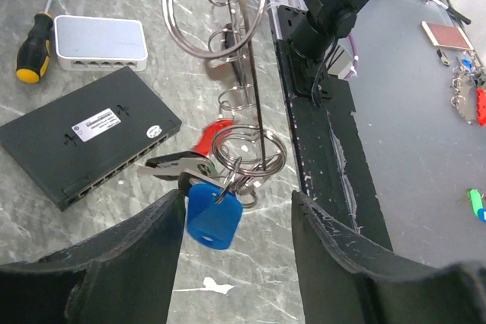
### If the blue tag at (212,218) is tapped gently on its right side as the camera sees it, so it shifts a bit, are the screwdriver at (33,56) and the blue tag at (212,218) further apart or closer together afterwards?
closer together

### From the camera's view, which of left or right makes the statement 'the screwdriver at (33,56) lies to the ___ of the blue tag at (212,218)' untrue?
right

